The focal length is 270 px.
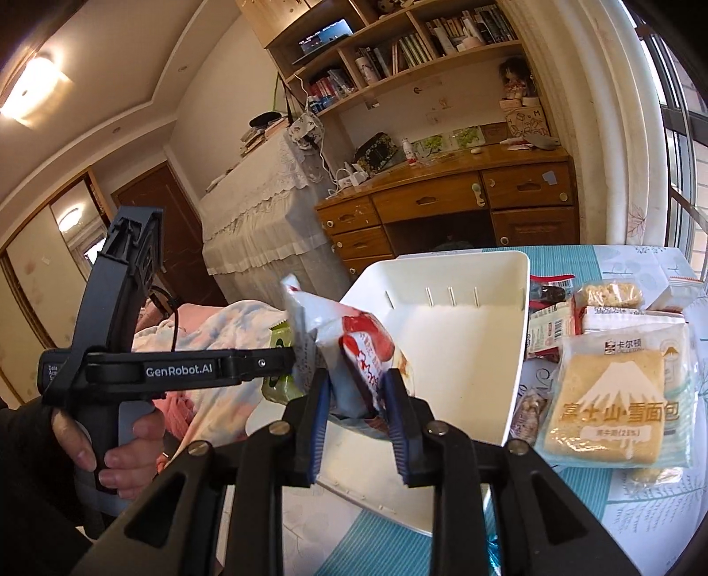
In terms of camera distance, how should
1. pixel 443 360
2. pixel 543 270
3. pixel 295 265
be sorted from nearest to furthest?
pixel 443 360 < pixel 543 270 < pixel 295 265

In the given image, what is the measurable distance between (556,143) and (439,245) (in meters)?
0.91

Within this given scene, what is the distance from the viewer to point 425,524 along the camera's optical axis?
17.6 cm

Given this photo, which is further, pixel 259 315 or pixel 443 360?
pixel 259 315

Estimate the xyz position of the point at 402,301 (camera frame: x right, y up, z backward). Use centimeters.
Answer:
(8.1, 0.6, -45.8)

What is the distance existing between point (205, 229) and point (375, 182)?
1820 mm

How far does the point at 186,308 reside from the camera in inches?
68.41

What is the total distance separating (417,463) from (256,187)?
1.79 meters

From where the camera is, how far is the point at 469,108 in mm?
1032

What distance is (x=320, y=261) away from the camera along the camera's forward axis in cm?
153.2

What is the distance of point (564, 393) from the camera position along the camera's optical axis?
17.1 centimetres

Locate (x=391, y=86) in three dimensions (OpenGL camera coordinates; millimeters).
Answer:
(189, 1123, -1045)

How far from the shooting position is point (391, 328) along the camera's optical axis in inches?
16.71

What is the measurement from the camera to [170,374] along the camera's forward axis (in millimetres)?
96

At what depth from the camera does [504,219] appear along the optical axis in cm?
88.0

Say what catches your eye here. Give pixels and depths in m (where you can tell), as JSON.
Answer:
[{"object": "counter", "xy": [642, 501]}, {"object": "red-and-white snack bag", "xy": [354, 355], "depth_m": 0.109}, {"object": "bread pack", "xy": [615, 395]}]

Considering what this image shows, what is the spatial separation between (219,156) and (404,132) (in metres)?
1.78

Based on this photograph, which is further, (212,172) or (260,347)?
(212,172)
